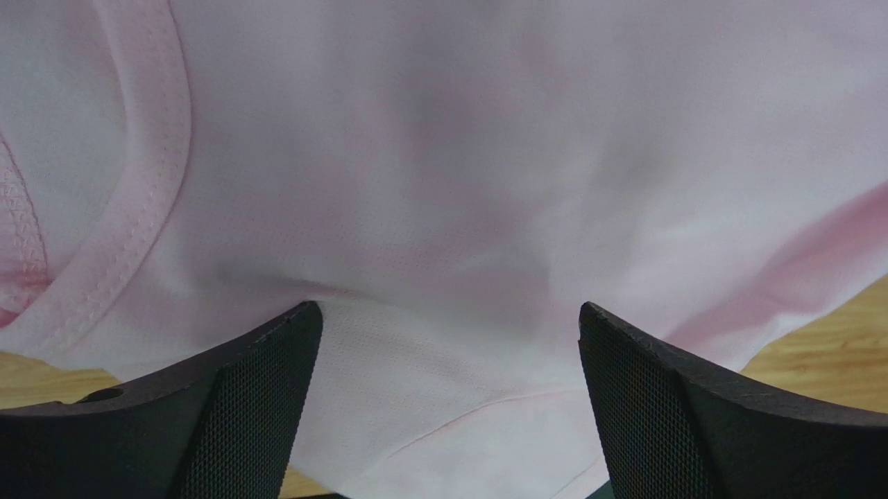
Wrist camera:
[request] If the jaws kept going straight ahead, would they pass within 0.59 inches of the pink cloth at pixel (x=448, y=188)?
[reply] No.
